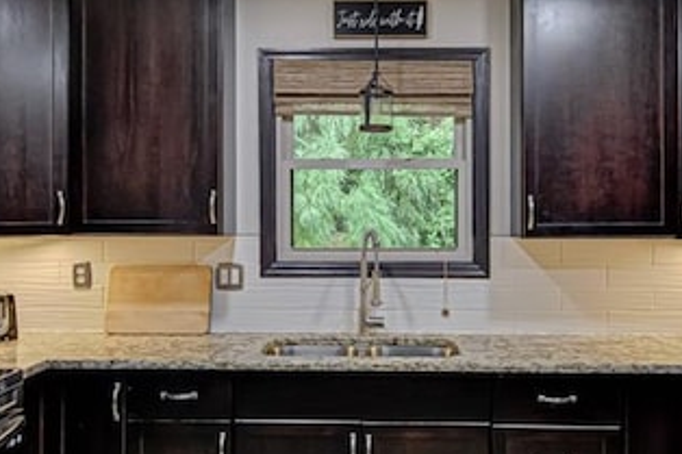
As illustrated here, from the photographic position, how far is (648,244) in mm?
3612

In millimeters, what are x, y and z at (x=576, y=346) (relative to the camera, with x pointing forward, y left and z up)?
(3317, -889, -451)

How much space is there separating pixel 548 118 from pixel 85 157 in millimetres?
1740

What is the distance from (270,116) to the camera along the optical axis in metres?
3.72

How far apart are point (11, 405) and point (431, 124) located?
1976 millimetres

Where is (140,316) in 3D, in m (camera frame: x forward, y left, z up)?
(3.62, 0.81, -0.36)

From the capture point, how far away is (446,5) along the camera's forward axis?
367 cm

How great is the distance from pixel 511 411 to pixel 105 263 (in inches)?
70.1

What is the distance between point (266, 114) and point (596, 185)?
4.49 ft

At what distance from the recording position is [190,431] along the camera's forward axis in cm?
304

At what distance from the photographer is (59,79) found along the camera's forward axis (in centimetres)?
337

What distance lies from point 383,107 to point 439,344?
3.32 ft

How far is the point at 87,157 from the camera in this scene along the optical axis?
339 cm

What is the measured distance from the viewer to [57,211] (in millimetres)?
3358

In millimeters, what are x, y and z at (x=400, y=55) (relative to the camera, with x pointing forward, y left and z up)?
(3695, -249, 708)

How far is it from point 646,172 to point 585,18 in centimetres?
62

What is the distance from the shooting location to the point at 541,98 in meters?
3.32

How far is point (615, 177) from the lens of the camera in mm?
3293
